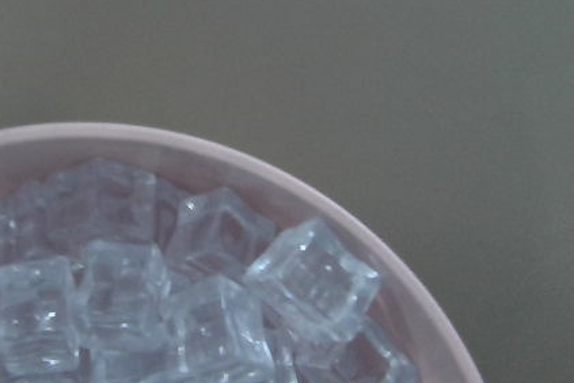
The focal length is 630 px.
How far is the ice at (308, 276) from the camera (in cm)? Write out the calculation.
Physical size ≈ 2.9 cm
Opposite edges: (273, 243), (359, 325)
Apparent size = √((359 - 273)² + (325 - 243)²) = 119 px
Distance from the camera = focal length × physical size / apparent size = 630 × 2.9 / 119 = 15.4 cm
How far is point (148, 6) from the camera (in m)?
0.247
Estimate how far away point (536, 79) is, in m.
0.250
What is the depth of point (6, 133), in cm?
14.5
